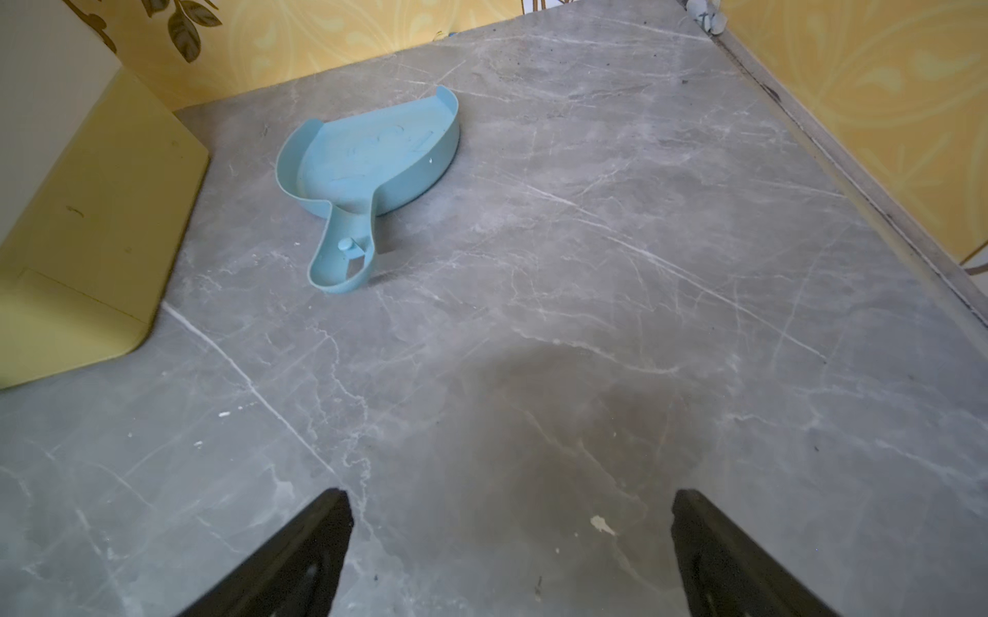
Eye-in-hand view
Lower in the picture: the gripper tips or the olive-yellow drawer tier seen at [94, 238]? The gripper tips are lower in the picture.
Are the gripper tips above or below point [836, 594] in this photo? In the photo, the gripper tips are above point [836, 594].
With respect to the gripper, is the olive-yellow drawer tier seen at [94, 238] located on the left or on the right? I'd say left.
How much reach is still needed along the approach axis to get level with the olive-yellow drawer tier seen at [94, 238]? Looks like 14.3 cm.
